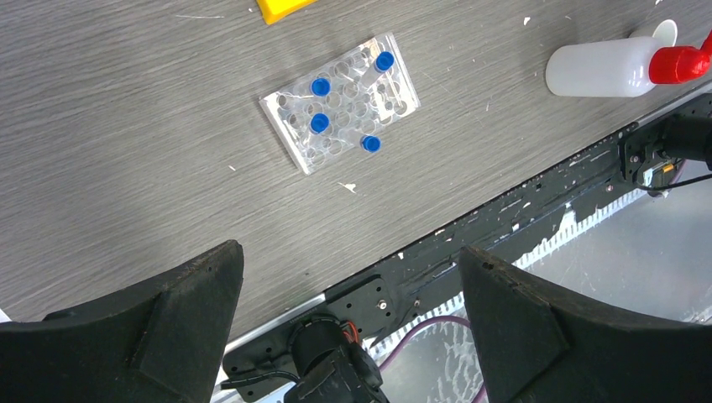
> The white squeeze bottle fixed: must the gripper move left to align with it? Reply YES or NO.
NO
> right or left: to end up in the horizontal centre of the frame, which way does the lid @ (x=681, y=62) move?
left
